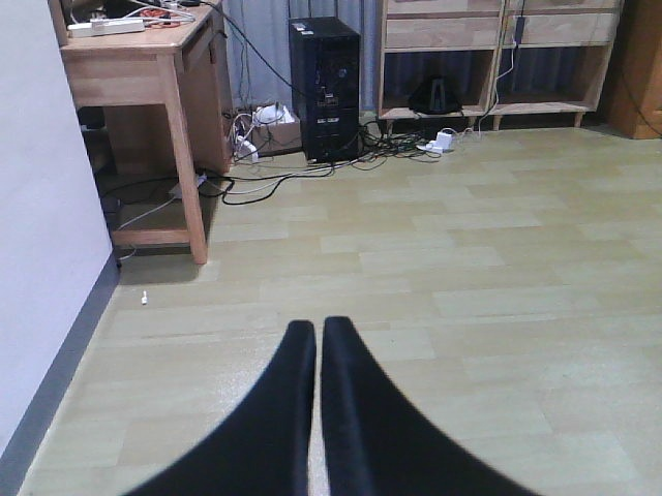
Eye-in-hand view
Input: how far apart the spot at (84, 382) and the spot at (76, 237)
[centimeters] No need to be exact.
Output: Roughly 39 cm in a straight line.
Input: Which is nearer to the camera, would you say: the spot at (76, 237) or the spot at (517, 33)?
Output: The spot at (76, 237) is closer.
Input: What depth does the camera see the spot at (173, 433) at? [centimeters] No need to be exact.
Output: Estimated at 118 cm.
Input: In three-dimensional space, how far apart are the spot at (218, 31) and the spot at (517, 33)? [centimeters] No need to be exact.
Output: Roughly 147 cm in a straight line.
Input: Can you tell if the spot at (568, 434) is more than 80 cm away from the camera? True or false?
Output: True
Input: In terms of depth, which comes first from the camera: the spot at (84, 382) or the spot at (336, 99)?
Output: The closer one is the spot at (84, 382).
